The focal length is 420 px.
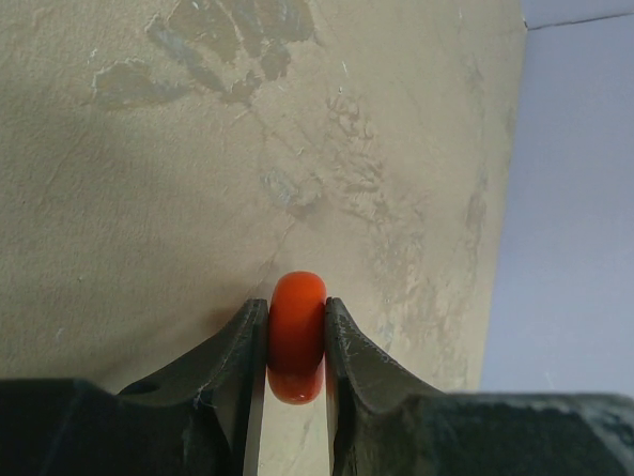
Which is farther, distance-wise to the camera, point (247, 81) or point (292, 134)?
point (292, 134)

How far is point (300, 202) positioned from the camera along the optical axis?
0.666ft

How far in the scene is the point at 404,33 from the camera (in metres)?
0.277

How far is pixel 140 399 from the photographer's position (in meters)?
0.064

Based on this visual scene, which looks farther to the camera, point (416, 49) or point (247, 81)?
point (416, 49)

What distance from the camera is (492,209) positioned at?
536mm

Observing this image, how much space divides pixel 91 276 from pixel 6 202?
0.030 m

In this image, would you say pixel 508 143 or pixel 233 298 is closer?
pixel 233 298

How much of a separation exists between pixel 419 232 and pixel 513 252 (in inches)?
13.33

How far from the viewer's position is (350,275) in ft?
0.820

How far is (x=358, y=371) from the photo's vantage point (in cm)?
8.3

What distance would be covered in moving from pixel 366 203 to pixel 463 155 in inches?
7.93

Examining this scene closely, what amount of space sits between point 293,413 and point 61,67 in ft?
0.599

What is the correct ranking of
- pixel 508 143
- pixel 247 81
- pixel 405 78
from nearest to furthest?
1. pixel 247 81
2. pixel 405 78
3. pixel 508 143

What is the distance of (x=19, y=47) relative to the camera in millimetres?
102

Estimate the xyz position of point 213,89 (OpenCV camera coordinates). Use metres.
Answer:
(-0.038, -0.055, 0.153)

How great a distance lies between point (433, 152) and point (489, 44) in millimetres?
196

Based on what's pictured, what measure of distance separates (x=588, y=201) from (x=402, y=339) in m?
0.404

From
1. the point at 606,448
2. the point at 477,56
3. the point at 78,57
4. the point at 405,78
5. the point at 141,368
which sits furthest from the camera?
the point at 477,56

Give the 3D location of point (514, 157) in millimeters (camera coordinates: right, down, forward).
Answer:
(296, -120, 619)

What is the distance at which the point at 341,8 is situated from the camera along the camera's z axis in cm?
21.4

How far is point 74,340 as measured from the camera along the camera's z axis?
0.121 metres

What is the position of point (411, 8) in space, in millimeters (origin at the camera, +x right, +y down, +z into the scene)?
(64, -157, 282)
